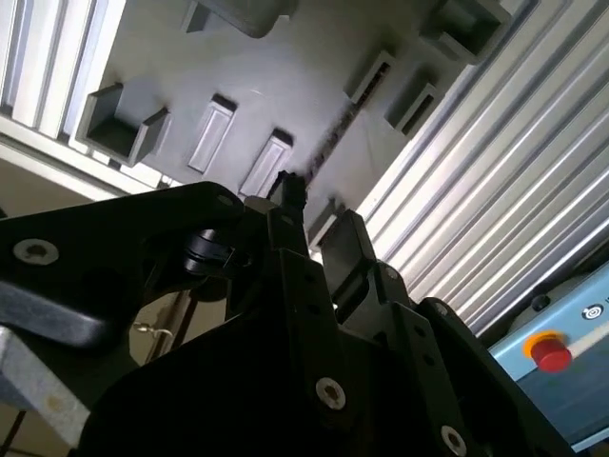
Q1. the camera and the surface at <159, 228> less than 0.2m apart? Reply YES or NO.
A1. YES

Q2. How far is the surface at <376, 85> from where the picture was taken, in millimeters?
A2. It's 238mm away.

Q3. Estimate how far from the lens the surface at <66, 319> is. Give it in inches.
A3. About 2.4in from the camera.

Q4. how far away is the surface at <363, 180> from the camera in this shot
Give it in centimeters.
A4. Depth: 29.3cm.

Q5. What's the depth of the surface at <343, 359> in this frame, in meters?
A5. Roughly 0.071m from the viewpoint.

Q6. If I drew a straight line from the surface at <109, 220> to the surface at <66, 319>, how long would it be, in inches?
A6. My estimate is 1.0in.

